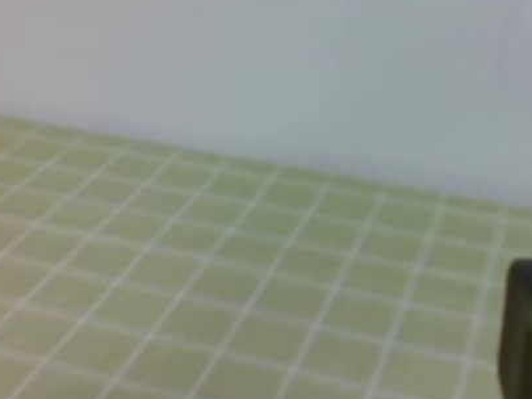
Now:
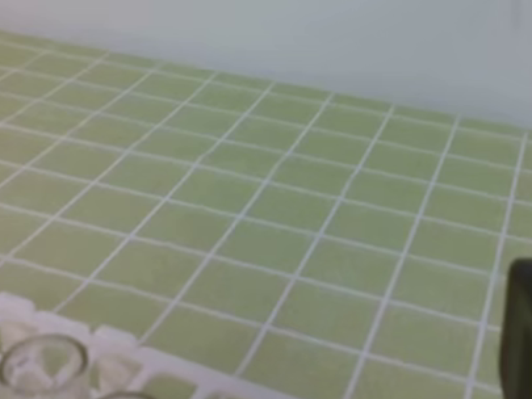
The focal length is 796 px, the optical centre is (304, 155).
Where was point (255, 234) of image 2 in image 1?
[259, 327]
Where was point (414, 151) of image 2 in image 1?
[406, 234]
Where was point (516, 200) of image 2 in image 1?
[497, 282]
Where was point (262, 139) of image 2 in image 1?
[267, 228]
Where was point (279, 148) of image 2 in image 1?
[282, 237]
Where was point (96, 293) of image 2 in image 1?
[120, 393]
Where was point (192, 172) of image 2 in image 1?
[204, 266]
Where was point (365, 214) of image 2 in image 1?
[359, 303]
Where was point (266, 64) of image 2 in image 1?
[272, 149]
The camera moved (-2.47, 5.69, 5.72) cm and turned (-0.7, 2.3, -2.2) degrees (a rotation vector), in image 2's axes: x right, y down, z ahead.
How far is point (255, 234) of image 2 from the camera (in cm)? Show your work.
Match in image 1: (259, 327)
Lens distortion: small
Corrected for the turn = (259, 327) rotated by (0.7, -2.3, 2.2) degrees = (221, 315)
Shift in y = 315 - 234 = 81 px
Pixels from centre = 315 - 155 = 160 px
Depth = (focal length * move down - pixels from centre * move ahead) / shift = (796 * 5.69 - 160 * 5.72) / 81 = (4529.24 - 915.2) / 81 = 3614.04 / 81 = 44.6 cm
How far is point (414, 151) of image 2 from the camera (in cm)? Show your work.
Match in image 1: (406, 234)
Lens distortion: small
Corrected for the turn = (406, 234) rotated by (0.7, -2.3, 2.2) degrees = (371, 227)
Shift in y = 227 - 151 = 76 px
Pixels from centre = 227 - 155 = 72 px
Depth = (focal length * move down - pixels from centre * move ahead) / shift = (796 * 5.69 - 72 * 5.72) / 76 = (4529.24 - 411.84) / 76 = 4117.4 / 76 = 54.2 cm
